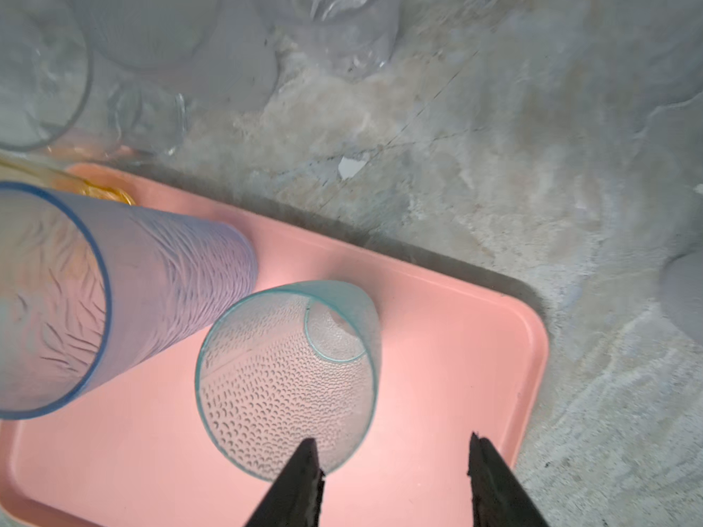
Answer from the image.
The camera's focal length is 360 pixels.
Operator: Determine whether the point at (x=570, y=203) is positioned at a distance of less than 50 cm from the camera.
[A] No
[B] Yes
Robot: [B]
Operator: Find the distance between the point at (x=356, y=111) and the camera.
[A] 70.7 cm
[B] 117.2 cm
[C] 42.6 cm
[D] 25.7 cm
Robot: [D]
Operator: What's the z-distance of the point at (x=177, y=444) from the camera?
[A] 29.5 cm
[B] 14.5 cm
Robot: [A]
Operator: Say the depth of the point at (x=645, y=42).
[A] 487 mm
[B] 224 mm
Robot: [B]
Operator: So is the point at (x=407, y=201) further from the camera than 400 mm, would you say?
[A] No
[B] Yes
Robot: [A]
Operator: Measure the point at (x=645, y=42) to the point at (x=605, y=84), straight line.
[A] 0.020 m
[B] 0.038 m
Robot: [B]
